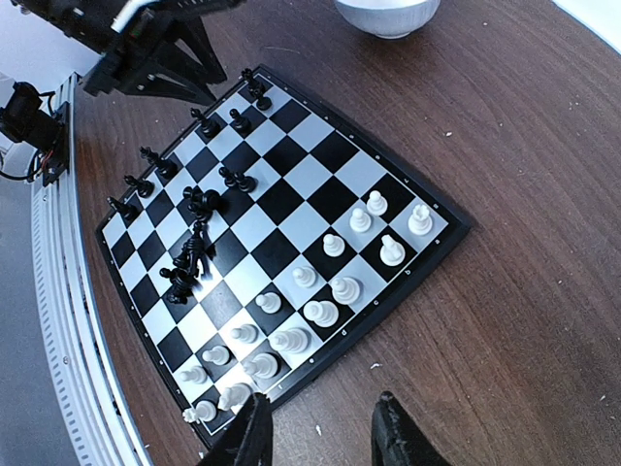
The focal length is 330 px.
For this image, determine the depth of pixel column 326, row 365. -> It's roughly 226 millimeters from the lens.
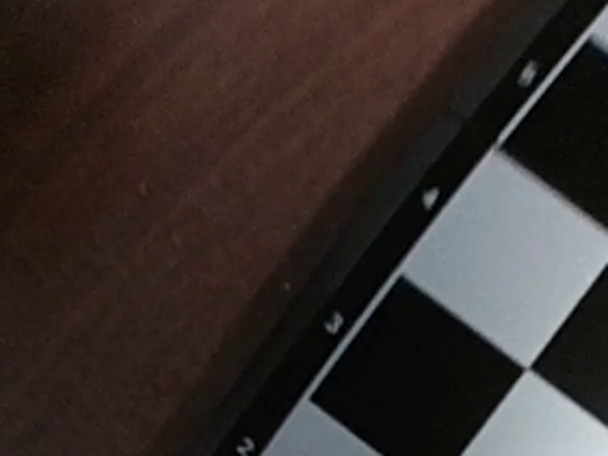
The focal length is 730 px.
For this image, determine the depth of pixel column 583, row 228. -> It's roughly 138 millimeters from the lens.
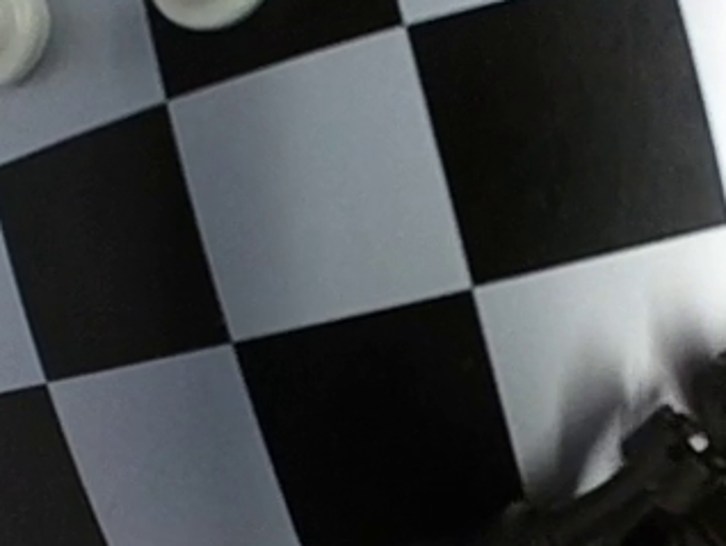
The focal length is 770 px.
For this image, determine the depth of pixel column 471, row 302. -> It's roughly 90 millimeters from the lens.
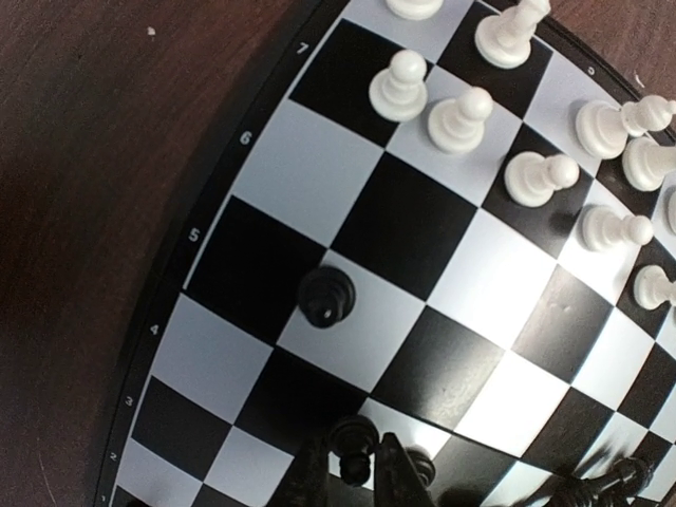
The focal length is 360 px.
For this image, determine the depth of pixel column 446, row 39. -> It's roughly 91 millimeters from the lens.
